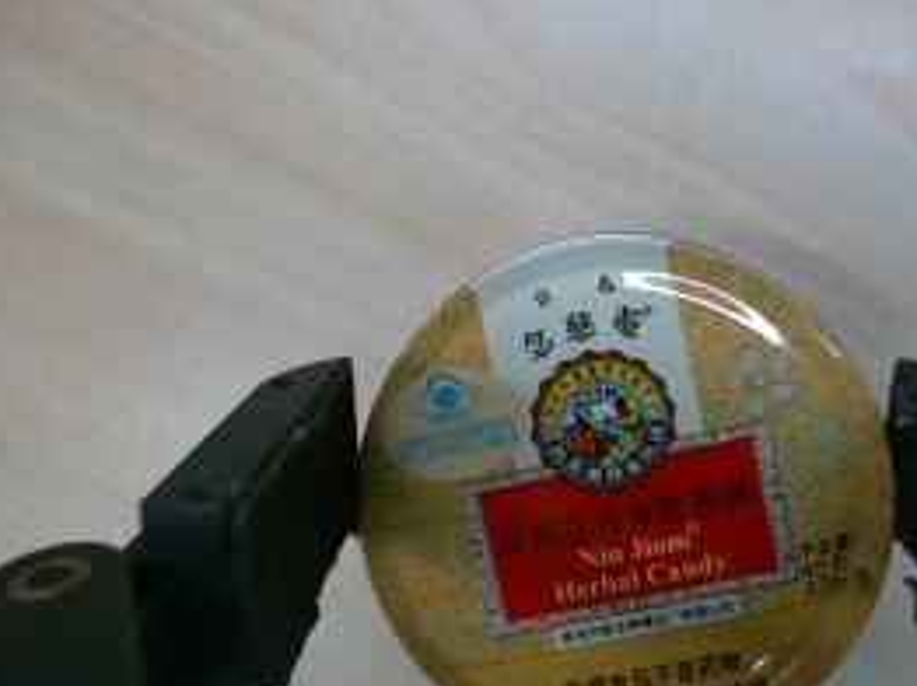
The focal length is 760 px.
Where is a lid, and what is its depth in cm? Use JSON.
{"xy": [628, 474], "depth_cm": 8.2}
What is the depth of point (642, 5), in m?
0.116
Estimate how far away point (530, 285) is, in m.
0.080
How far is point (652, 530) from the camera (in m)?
0.083
